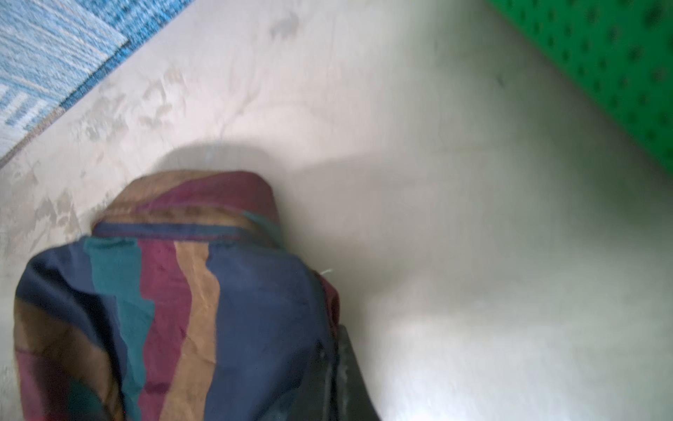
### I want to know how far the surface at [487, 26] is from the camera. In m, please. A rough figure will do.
0.11 m

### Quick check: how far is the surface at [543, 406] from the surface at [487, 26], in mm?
162 mm

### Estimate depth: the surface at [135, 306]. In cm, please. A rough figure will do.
17 cm

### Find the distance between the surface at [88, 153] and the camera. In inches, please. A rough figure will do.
9 in

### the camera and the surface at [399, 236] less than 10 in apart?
yes

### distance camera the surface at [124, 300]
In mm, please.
177 mm

